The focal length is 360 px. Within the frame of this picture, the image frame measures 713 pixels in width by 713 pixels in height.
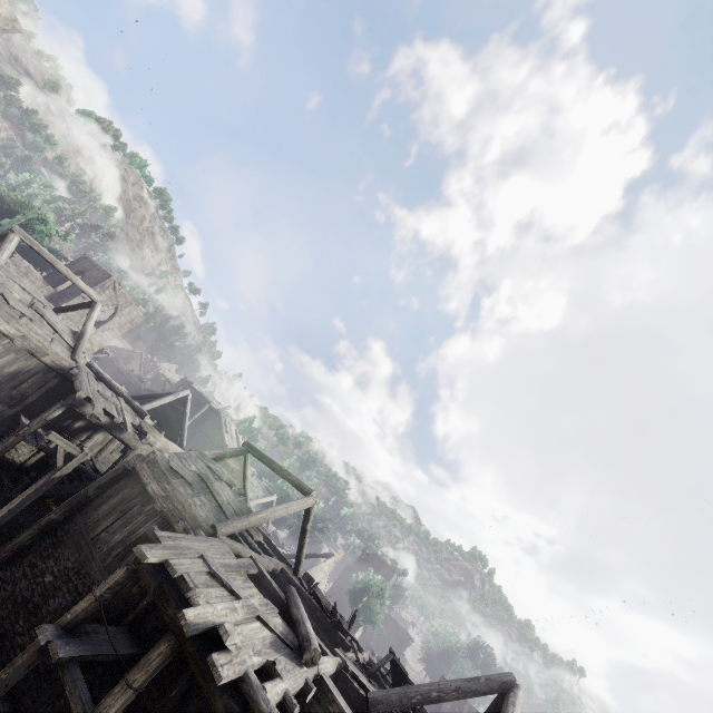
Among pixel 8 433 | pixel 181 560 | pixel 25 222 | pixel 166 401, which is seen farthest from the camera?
pixel 25 222

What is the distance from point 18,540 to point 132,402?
387 inches

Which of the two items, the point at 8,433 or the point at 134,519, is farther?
the point at 8,433

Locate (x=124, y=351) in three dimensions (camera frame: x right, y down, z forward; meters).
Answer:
(-36.92, -0.80, 56.66)

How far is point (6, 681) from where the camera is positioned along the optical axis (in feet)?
25.5

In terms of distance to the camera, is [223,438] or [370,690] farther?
[223,438]

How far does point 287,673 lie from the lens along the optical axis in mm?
7809

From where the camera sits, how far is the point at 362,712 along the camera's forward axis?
9945 mm

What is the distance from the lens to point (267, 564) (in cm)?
1451

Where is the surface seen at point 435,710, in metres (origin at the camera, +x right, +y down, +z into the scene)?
(8.03, 36.18, 36.47)

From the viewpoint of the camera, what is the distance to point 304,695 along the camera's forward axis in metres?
8.09

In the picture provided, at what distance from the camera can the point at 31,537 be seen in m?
12.0

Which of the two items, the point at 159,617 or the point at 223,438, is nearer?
the point at 159,617

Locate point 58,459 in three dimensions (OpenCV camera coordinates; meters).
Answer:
(-9.63, 3.33, 11.52)

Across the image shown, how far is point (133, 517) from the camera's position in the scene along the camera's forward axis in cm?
1212

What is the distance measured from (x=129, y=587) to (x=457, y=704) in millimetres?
42590

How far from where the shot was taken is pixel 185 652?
760 cm

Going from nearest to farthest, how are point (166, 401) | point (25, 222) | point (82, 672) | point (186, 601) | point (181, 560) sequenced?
point (186, 601), point (181, 560), point (82, 672), point (166, 401), point (25, 222)

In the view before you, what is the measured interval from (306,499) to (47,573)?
28.6ft

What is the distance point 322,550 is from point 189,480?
48.7 meters

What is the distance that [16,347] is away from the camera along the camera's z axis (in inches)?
630

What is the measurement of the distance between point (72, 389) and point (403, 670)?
19330 millimetres

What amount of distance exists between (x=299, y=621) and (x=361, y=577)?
36575 millimetres
